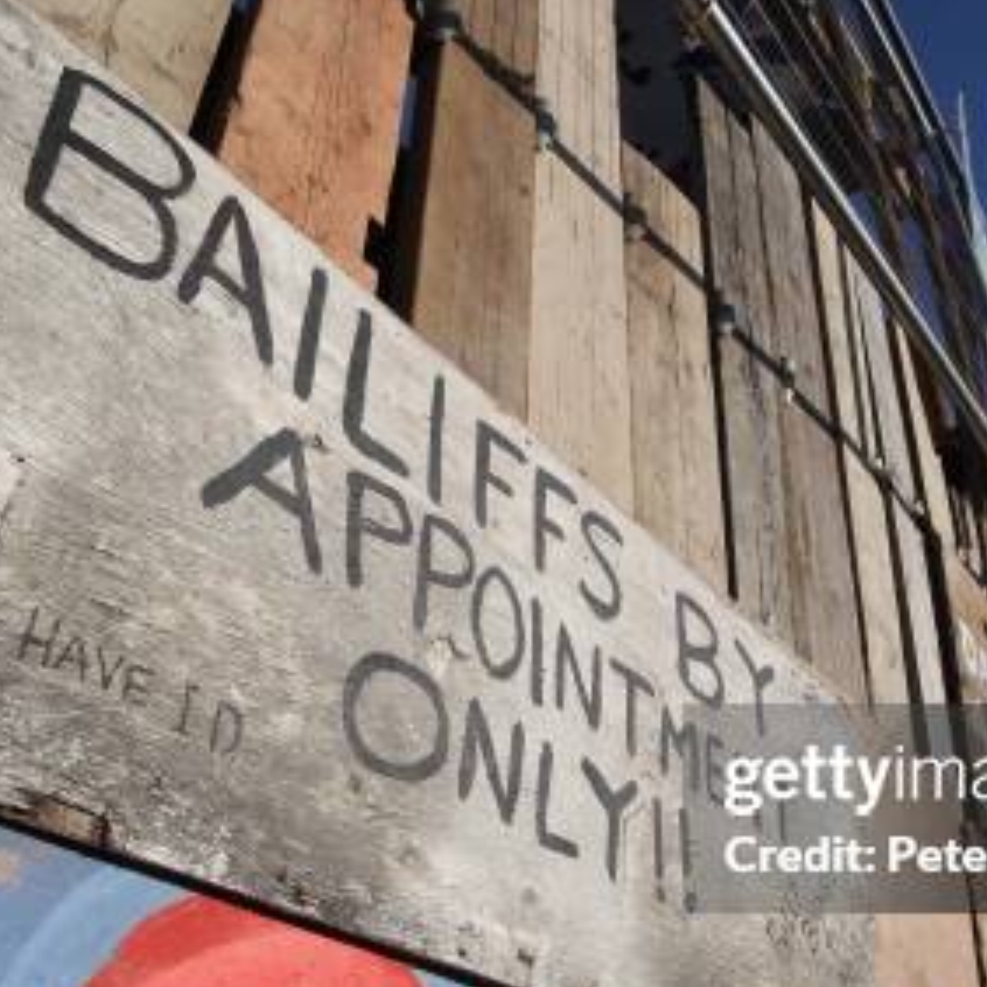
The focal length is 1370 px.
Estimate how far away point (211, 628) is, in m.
1.29
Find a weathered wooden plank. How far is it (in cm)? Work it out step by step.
Position in the image: (806, 435)
Edge pixels: (757, 127), (841, 694)
Size in the image = sqrt((841 - 757)^2 + (694 - 127)^2) = 573 px
Real size ≈ 105.4 cm
Distance from the camera = focal length * real size / size in the image = 1370 * 105.4 / 573 = 252.0 cm
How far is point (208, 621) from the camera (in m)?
1.28
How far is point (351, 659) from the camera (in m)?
1.40
